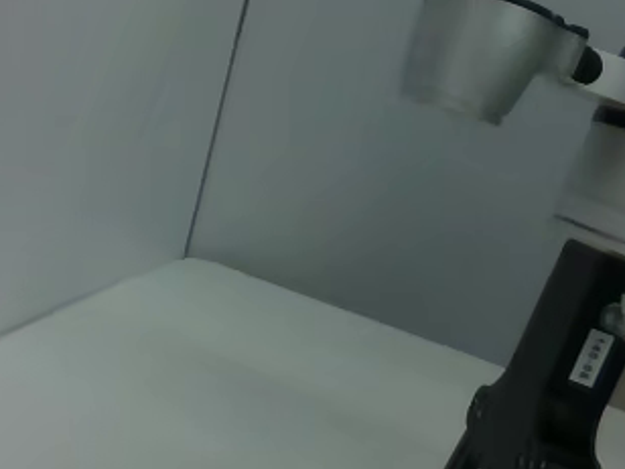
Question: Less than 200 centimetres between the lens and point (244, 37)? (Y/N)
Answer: Y

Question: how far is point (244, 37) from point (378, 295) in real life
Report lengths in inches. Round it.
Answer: Straight line: 9 inches.

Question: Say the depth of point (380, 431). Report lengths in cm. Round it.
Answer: Around 72 centimetres.

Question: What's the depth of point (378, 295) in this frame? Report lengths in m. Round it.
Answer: The camera is 0.94 metres from point (378, 295).

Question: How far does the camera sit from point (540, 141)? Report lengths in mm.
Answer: Estimated at 889 millimetres.

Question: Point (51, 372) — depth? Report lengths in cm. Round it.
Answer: I'd estimate 69 centimetres.

